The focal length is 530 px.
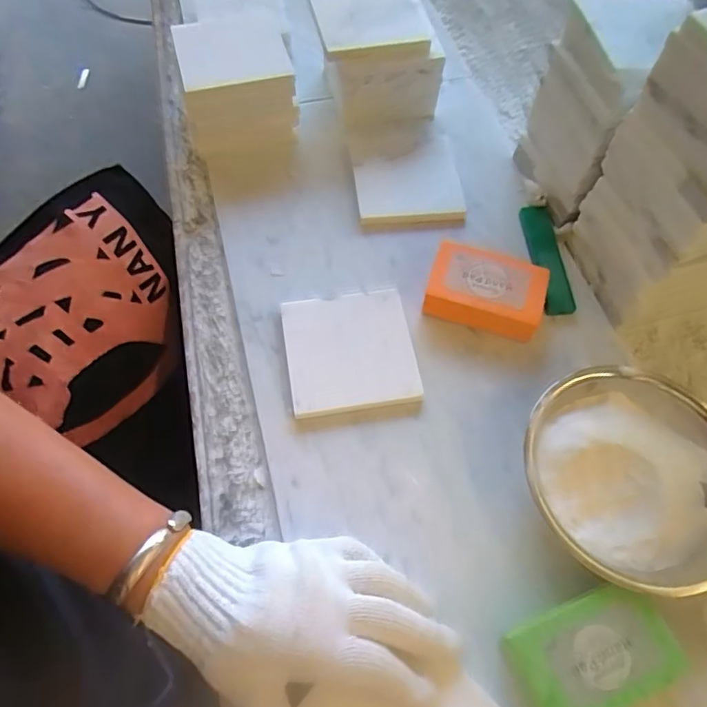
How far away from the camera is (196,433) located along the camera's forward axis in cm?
42.5

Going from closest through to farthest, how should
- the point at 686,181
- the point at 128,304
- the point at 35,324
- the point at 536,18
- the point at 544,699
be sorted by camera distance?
the point at 544,699 < the point at 686,181 < the point at 35,324 < the point at 128,304 < the point at 536,18

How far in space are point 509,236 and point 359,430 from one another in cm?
25.2

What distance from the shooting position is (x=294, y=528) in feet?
1.25

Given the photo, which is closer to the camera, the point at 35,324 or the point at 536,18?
the point at 35,324

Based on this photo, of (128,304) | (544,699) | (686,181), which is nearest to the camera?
(544,699)

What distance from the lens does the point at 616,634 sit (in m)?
0.32

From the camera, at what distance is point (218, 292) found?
47.9 cm

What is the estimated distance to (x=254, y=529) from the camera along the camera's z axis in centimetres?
38.0

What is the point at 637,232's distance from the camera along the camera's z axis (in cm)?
40.6

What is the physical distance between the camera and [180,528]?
32.3cm

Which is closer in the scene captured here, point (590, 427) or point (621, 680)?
point (621, 680)

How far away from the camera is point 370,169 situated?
51.8 cm

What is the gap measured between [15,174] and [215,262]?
146.2 centimetres

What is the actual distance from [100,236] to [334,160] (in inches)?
9.80

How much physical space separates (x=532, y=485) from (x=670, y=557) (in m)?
0.10

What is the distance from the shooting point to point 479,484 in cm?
38.2

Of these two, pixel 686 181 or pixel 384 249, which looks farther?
pixel 384 249

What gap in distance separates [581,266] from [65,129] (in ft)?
5.58

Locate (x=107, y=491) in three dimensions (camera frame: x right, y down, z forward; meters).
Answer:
(-0.146, 0.082, 0.317)

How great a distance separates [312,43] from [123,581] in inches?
22.31

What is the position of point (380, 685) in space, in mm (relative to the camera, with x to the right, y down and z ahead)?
(15, 188, 302)

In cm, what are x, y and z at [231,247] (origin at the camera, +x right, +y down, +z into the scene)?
(-11.3, -9.8, 49.4)
